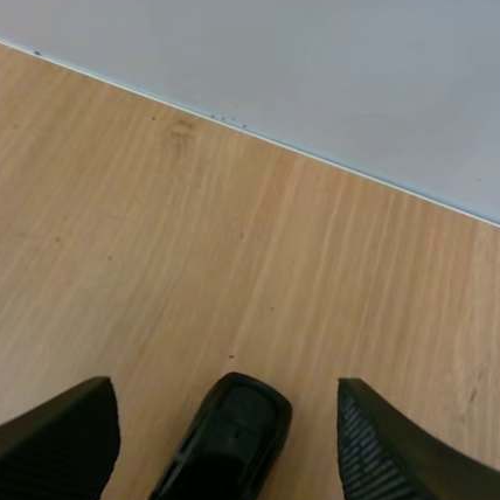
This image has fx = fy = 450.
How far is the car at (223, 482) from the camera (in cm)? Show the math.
True size ≈ 2.6 cm
Edges: (174, 456), (255, 499)
Size in pixels = √((255 - 174)² + (499 - 456)²) = 92 px
Distance = focal length × true size / size in pixels = 450 × 2.6 / 92 = 12.7 cm
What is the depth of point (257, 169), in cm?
18.6
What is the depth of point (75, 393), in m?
0.105
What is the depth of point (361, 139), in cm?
18.5
